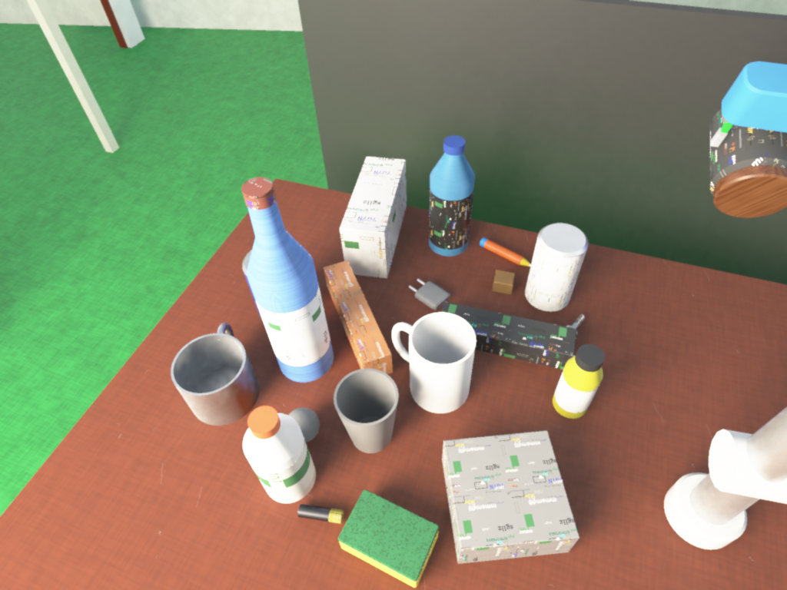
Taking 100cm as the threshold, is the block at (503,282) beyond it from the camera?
no
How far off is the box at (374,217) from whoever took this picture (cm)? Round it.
79cm
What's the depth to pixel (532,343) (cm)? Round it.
70cm
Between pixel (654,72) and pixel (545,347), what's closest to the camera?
pixel (545,347)
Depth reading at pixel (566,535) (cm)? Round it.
53cm
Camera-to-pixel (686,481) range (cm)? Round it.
58cm
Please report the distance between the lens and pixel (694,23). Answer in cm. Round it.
78cm
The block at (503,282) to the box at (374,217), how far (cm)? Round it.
22cm
